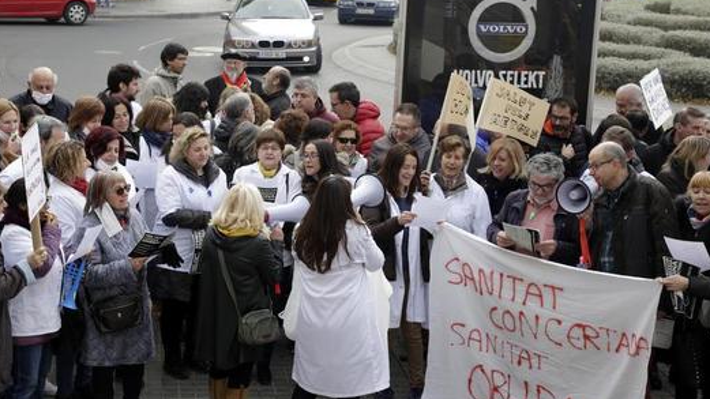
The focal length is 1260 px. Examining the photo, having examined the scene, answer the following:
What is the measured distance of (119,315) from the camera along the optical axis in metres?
7.37

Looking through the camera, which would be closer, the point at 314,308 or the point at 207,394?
the point at 314,308

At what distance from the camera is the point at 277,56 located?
1003 inches

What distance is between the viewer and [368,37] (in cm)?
3397

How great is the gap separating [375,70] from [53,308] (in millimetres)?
20336

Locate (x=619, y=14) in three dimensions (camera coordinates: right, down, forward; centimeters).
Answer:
(669, -469, 3213)

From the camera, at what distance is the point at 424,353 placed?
30.6 ft

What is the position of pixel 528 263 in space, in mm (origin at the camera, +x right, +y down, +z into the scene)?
(1039, 385, 7603)

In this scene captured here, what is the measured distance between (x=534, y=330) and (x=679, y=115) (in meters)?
3.47

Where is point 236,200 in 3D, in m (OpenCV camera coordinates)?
(-0.68, 0.01, 7.18)

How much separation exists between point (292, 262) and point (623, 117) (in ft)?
10.8

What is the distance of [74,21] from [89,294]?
88.5ft

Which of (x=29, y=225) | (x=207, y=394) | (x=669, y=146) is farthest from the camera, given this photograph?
(x=669, y=146)

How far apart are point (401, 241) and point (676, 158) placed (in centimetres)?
222

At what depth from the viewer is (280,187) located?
8.85 m

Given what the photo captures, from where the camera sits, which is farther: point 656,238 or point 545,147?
point 545,147

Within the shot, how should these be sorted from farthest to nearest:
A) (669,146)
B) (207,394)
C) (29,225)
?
(669,146) > (207,394) > (29,225)

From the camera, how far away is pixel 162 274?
28.0ft

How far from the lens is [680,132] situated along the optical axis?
10.3 metres

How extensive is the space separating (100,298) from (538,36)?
6.05m

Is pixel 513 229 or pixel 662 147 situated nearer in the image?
pixel 513 229

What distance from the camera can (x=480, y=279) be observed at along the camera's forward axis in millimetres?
7821

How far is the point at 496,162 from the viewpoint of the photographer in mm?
9205
